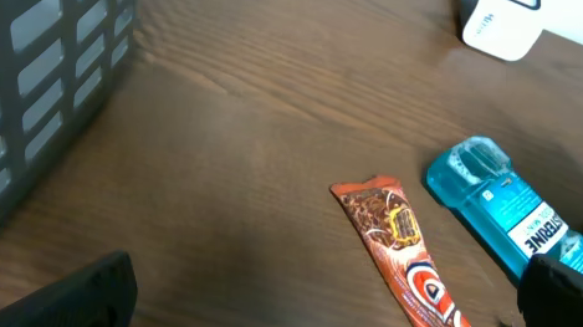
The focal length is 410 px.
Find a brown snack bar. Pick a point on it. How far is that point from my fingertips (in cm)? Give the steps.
Where the fingertips would meet: pixel (320, 277), depth ≈ 9.5 cm
Brown snack bar: pixel (373, 200), depth ≈ 27.0 cm
Ahead = object depth - fingertip depth = 27.0 - 9.5 = 17.5 cm
Right of the fingertips ≈ 3.4 cm
Down from the fingertips ≈ 1.1 cm
Distance = √(ahead² + right² + down²) = √(17.5² + 3.4² + 1.1²) = 17.9 cm
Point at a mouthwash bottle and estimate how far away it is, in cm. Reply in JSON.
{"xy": [475, 183], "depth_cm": 29.1}
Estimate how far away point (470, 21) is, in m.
0.478
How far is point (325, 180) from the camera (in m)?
0.288
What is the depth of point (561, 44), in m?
0.608
